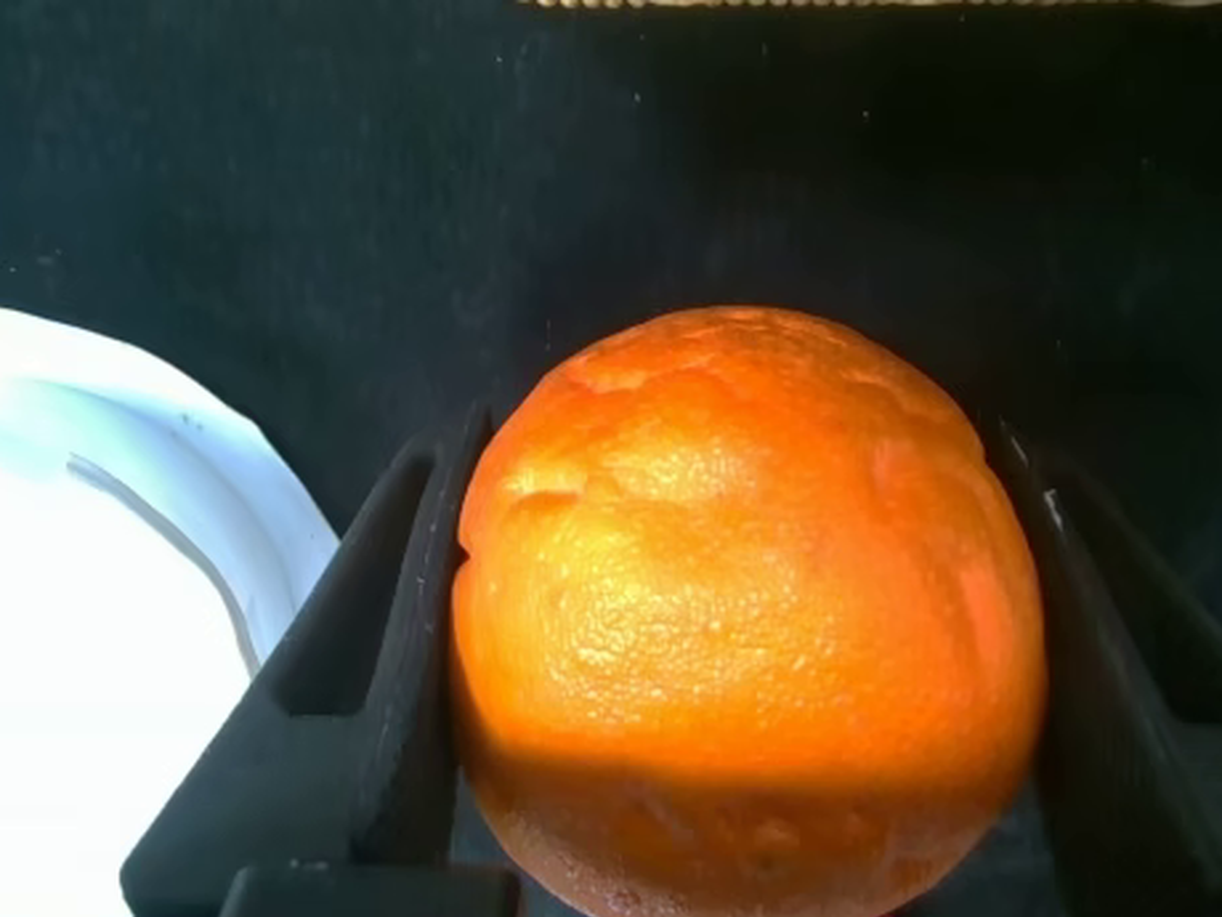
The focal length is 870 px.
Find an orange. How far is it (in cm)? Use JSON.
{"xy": [753, 612], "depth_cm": 7.6}
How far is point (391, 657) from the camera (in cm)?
8.2
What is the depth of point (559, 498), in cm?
8.5
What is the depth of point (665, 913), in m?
0.08
